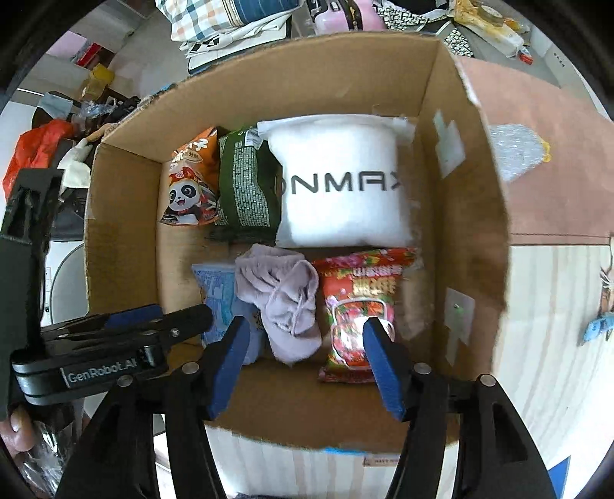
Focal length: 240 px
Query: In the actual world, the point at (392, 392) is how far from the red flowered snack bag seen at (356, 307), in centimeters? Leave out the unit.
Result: 9.8
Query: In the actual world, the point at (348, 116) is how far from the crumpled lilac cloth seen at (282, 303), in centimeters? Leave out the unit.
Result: 15.3
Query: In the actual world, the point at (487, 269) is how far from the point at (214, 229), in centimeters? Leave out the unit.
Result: 22.3
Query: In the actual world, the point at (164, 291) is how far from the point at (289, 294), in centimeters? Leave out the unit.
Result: 19.8
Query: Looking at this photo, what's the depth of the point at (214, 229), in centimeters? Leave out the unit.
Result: 21.7
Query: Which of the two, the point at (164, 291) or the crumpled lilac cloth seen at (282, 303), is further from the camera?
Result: point at (164, 291)
